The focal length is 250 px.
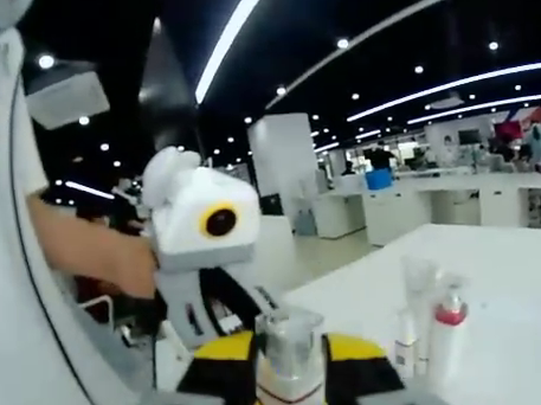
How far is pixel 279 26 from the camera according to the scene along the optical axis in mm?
2390

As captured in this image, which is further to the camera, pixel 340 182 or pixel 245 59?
pixel 340 182

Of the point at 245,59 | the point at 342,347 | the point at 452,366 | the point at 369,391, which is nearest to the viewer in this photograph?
the point at 369,391

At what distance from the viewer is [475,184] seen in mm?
1917

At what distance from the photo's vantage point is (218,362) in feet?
0.262

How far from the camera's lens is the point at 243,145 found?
557.1cm

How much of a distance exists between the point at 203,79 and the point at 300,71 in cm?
158.1

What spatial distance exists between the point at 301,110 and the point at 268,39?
2629 millimetres

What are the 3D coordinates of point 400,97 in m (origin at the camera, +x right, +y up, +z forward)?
(2.680, 2.294, 4.408)

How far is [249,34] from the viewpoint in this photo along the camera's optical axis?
8.142 feet

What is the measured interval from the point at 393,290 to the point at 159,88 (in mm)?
910

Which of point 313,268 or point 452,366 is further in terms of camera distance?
point 313,268

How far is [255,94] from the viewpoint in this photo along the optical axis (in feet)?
13.467

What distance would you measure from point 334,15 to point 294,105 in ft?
8.941

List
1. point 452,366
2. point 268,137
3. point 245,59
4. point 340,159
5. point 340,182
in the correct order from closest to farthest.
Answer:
point 452,366
point 245,59
point 340,182
point 268,137
point 340,159

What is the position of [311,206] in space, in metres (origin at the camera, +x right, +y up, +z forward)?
(0.710, -0.068, 4.233)

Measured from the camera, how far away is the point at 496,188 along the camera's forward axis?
4.823 ft

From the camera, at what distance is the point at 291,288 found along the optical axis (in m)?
2.268

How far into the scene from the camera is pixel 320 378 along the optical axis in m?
0.089

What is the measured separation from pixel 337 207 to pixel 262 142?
2.043 m

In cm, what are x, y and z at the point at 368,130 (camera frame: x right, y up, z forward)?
(223.5, 170.5, 528.2)

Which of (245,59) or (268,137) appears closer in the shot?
(245,59)

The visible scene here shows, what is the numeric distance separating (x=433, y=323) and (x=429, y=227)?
92.7 cm
